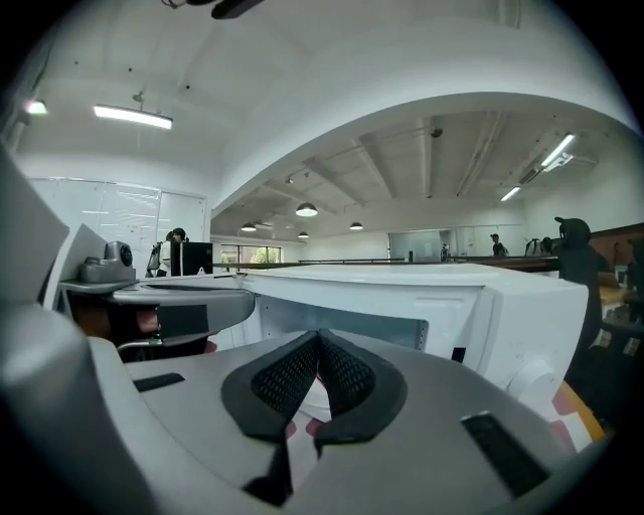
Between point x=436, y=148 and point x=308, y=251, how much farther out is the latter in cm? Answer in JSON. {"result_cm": 388}
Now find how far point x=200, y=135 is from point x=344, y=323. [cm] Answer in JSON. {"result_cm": 411}
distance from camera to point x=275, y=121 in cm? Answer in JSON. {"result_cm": 166}
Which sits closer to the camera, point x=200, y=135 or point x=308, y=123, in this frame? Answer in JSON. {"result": "point x=308, y=123"}
